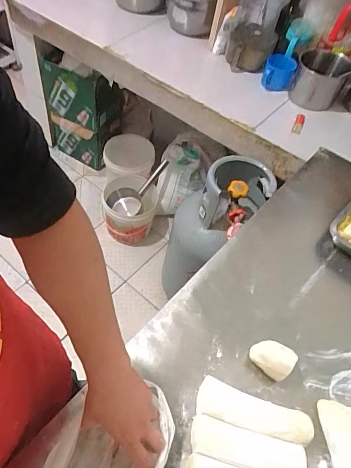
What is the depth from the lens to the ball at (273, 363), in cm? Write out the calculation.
Edge pixels: (254, 344), (289, 375)
Real span across the view: about 7.9 cm
Span in the image = sqrt((289 - 254)^2 + (375 - 344)^2) = 47 px
Focal length: about 360 px
Distance from the camera = focal length * real span / span in the image = 360 * 7.9 / 47 = 60.5 cm
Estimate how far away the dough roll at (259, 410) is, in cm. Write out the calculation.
Edge pixels: (197, 393), (314, 430)
Real span across the view: about 18.8 cm
Span in the image = sqrt((314 - 197)^2 + (430 - 393)^2) = 123 px
Distance from the camera = focal length * real span / span in the image = 360 * 18.8 / 123 = 55.0 cm
